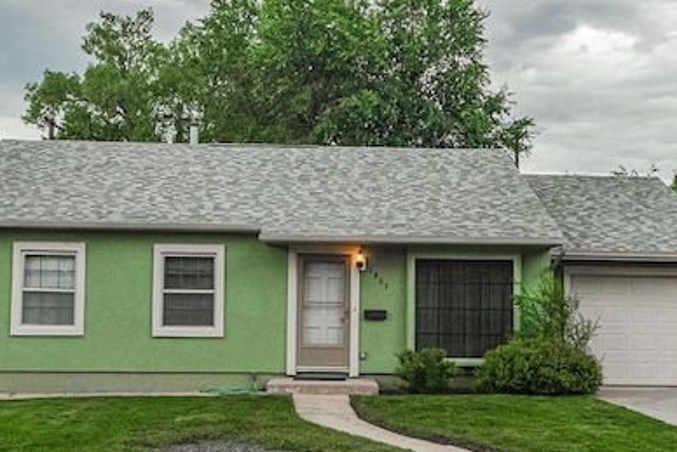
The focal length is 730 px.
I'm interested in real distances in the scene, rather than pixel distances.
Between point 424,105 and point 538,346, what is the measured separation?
15.7 metres

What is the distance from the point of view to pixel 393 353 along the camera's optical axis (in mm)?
11766

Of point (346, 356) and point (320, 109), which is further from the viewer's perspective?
point (320, 109)

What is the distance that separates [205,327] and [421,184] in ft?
15.9

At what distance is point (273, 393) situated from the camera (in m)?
10.9

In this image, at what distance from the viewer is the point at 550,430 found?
25.9 ft

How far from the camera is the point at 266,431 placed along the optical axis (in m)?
7.91

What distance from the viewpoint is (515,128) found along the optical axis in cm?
2667

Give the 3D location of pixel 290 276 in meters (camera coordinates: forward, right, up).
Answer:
(11.88, -0.78, -0.83)

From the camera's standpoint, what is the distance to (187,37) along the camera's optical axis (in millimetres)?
33288

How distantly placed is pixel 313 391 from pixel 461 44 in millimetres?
18607

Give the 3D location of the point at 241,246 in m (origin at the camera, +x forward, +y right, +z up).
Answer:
(11.98, -1.58, -0.35)

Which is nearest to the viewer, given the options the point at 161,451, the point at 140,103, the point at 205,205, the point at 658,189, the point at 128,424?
the point at 161,451

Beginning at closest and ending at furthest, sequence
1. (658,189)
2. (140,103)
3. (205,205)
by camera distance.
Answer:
(205,205) < (658,189) < (140,103)

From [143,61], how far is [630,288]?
2661 centimetres

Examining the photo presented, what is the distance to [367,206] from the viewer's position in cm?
1272

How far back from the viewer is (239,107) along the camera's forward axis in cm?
2822

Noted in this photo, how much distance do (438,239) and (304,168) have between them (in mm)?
3840

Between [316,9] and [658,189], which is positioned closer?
[658,189]

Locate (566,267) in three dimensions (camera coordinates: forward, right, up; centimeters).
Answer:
(1259, 396, -73)

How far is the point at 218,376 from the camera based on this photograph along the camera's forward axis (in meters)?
11.7

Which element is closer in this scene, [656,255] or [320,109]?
[656,255]

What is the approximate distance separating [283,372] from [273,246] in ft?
6.72
